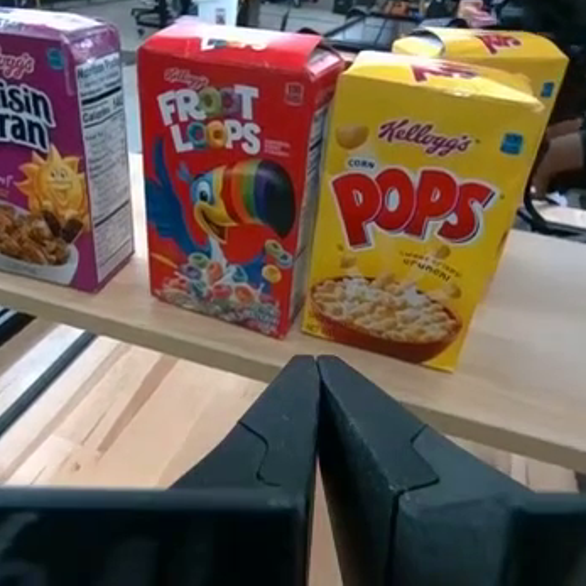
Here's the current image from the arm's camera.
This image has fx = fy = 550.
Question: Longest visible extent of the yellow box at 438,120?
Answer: I'd say 12.3 centimetres.

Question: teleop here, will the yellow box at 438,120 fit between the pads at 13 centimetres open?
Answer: yep

